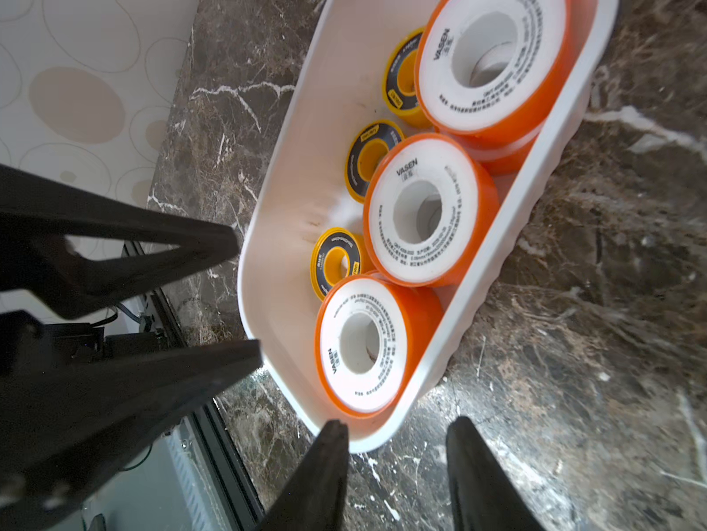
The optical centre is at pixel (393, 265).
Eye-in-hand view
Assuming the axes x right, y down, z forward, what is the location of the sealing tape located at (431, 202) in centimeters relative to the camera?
(1.8, -3.0, 15.5)
